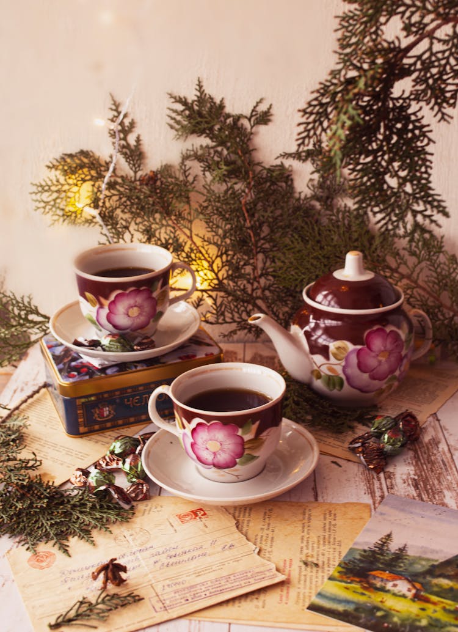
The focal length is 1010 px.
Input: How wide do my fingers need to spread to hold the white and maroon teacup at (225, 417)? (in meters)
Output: Around 0.115 meters across.
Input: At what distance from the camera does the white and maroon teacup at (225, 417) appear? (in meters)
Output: It's roughly 0.843 meters from the lens.
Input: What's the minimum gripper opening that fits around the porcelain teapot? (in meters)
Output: 0.176 meters wide.
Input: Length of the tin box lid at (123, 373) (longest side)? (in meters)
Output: Best guess, 0.166 meters.
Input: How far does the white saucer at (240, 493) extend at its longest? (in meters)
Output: It's about 0.150 meters long.
